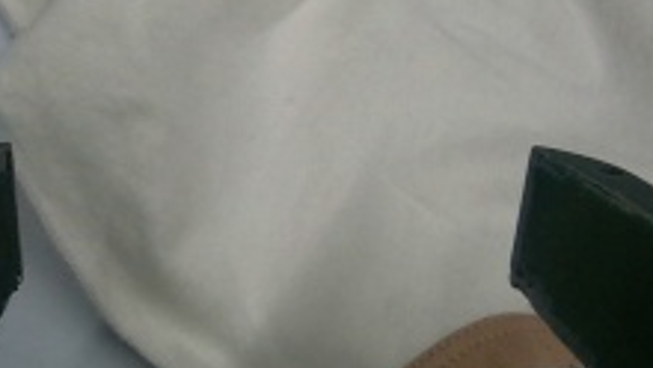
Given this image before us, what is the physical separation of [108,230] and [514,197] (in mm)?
101

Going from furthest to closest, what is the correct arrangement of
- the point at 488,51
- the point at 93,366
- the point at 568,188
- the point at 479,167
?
the point at 488,51 > the point at 479,167 > the point at 93,366 > the point at 568,188

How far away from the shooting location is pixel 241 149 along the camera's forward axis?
0.509 feet

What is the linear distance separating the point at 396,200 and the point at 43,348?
0.087 m

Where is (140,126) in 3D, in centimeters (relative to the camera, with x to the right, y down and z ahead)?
(-4.2, -1.3, 14.0)

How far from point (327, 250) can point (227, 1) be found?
0.226 feet

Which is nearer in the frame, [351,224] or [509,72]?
[351,224]

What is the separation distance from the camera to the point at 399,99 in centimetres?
17.6

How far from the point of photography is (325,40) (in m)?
0.179

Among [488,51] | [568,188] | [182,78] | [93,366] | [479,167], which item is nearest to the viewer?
[568,188]

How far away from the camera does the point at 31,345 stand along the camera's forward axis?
0.122 m

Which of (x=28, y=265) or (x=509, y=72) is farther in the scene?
(x=509, y=72)

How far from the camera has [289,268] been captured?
5.73 inches

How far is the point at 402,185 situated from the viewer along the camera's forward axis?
164 millimetres

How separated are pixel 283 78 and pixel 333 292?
5.8cm

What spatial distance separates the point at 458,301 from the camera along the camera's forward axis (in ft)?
0.507

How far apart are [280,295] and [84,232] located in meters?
0.044

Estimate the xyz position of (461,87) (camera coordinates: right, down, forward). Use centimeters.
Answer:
(3.6, -2.7, 18.5)

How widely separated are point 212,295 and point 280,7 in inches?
3.35

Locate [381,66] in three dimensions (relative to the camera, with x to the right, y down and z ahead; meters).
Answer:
(0.014, -0.032, 0.180)

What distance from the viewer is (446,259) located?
0.520ft

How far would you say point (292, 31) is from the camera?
178 millimetres

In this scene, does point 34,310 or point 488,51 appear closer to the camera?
point 34,310
